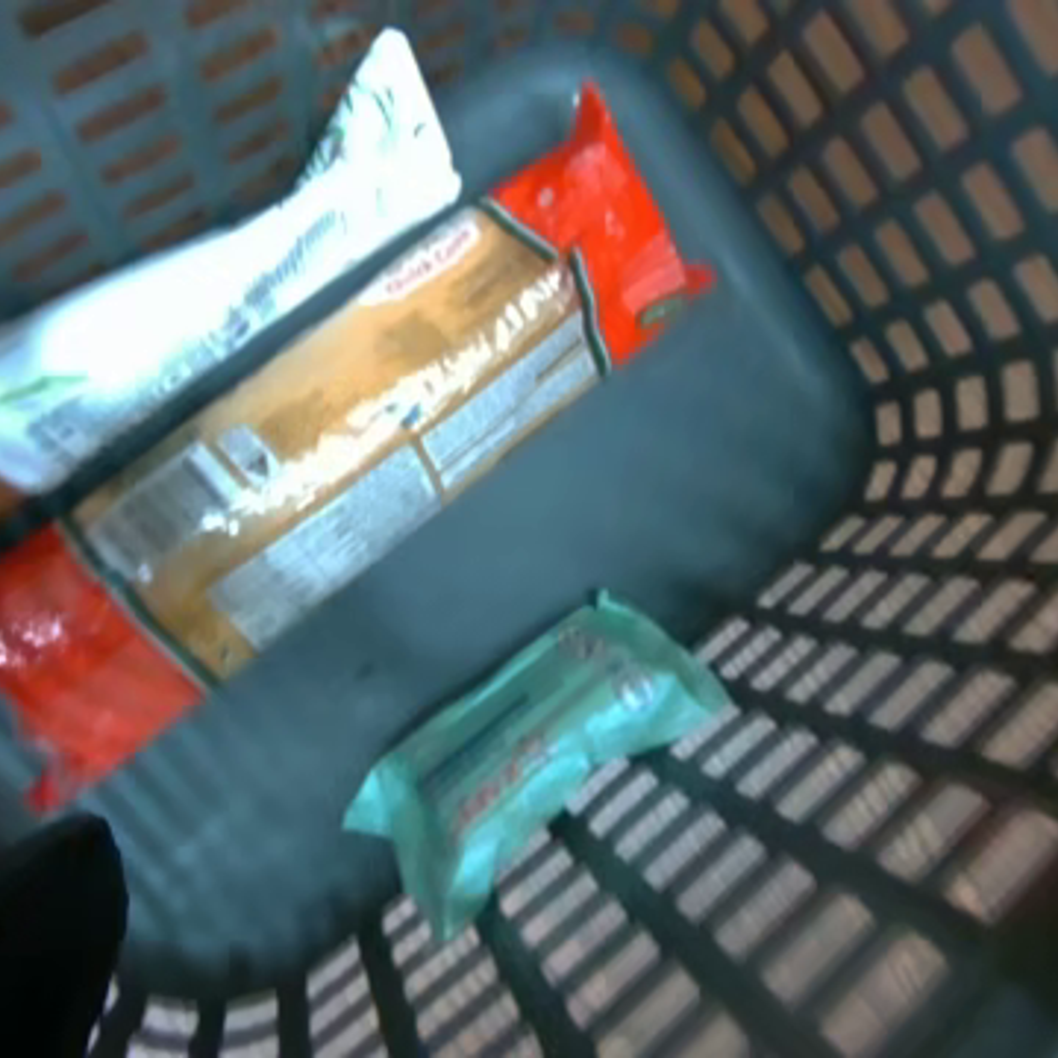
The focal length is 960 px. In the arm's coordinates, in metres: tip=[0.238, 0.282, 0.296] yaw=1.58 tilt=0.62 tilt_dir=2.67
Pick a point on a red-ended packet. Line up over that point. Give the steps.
Red-ended packet: at (145, 598)
Spot straight below the gripper: (374, 679)
Error right in the image ≈ -0.073 m
Error up in the image ≈ 0.029 m
Image right, in the arm's axes = (cos(yaw), sin(yaw)) = (cos(1.58), sin(1.58)) = (-0.009, 1.000)
Image up, in the arm's axes = (-sin(yaw), cos(yaw)) = (-1.000, -0.009)
Move = error right × image right + error up × image up = -0.073 × (-0.009, 1.000) + 0.029 × (-1.000, -0.009) = (-0.028, -0.073) m
Goal = tip + move = (0.238, 0.282) + (-0.028, -0.073) = (0.210, 0.209) m
Distance to move = √((-0.028)² + (-0.073)²) = 0.078 m
Lined up before the move (within 0.02 m)? 0.078 ≥ 0.02, so no
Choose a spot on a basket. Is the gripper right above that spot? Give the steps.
Basket: at (1053, 480)
Spot straight below the gripper: (374, 679)
Error right in the image ≈ 0.204 m
Error up in the image ≈ 0.069 m
Image right, in the arm's axes = (cos(yaw), sin(yaw)) = (cos(1.58), sin(1.58)) = (-0.009, 1.000)
Image up, in the arm's axes = (-sin(yaw), cos(yaw)) = (-1.000, -0.009)
Move = error right × image right + error up × image up = 0.204 × (-0.009, 1.000) + 0.069 × (-1.000, -0.009) = (-0.071, 0.203) m
Goal = tip + move = (0.238, 0.282) + (-0.071, 0.203) = (0.167, 0.485) m
Distance to move = √((-0.071)² + 0.203²) = 0.215 m
Lined up (within 0.02 m)? 0.215 ≥ 0.02, so no
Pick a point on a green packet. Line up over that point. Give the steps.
Green packet: at (601, 692)
Spot straight below the gripper: (374, 679)
Error right in the image ≈ 0.070 m
Error up in the image ≈ -0.002 m
Image right, in the arm's axes = (cos(yaw), sin(yaw)) = (cos(1.58), sin(1.58)) = (-0.009, 1.000)
Image up, in the arm's axes = (-sin(yaw), cos(yaw)) = (-1.000, -0.009)
Move = error right × image right + error up × image up = 0.070 × (-0.009, 1.000) + (-0.002) × (-1.000, -0.009) = (0.001, 0.070) m
Goal = tip + move = (0.238, 0.282) + (0.001, 0.070) = (0.239, 0.352) m
Distance to move = √(0.001² + 0.070²) = 0.070 m
Lined up before the move (within 0.02 m)? 0.070 ≥ 0.02, so no
